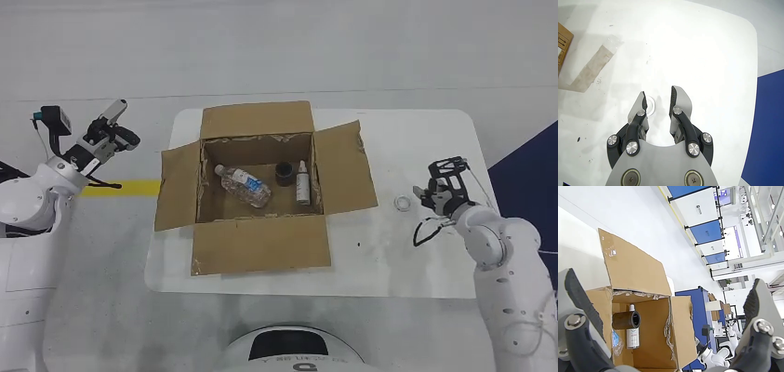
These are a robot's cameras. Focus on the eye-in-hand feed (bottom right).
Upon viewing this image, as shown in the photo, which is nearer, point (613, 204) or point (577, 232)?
point (577, 232)

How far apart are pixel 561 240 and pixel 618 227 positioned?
5.070 feet

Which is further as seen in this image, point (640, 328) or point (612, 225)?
point (612, 225)

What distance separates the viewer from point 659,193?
10.691ft

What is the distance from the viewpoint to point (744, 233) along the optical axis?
6.718 metres

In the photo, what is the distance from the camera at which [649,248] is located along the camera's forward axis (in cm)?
245.0

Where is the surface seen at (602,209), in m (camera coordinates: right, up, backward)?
(-0.678, 0.687, -1.605)

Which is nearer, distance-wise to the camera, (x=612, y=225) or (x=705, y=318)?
(x=705, y=318)

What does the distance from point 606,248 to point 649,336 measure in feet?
1.206

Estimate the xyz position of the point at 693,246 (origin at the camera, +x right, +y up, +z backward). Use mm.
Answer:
(730, 1069, -5466)

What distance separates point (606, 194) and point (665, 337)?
1707mm

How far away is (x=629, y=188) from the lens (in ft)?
7.090

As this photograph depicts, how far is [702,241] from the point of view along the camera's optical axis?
549.7cm

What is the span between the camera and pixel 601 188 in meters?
1.626

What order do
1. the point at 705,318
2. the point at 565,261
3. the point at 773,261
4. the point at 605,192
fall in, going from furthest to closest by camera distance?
1. the point at 773,261
2. the point at 605,192
3. the point at 705,318
4. the point at 565,261

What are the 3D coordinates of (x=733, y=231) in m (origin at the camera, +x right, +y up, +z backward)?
(2.576, 1.969, -6.764)

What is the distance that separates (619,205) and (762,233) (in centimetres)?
655.1

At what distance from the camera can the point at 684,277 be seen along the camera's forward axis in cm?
387.5

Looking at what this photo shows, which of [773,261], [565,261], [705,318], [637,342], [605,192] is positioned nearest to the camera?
[565,261]

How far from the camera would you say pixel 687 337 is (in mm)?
601

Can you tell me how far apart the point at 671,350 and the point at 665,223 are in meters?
3.064

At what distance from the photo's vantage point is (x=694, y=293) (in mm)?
1374

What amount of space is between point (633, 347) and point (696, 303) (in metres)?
0.881
